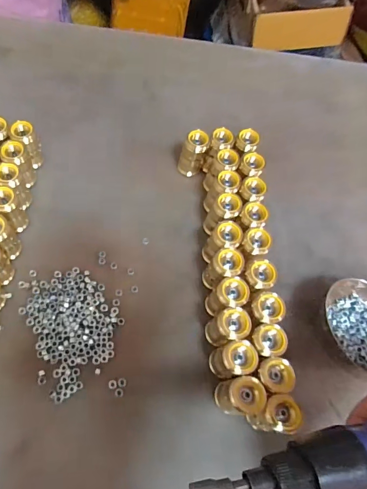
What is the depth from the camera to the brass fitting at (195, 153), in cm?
45.0
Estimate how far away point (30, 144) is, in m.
0.430
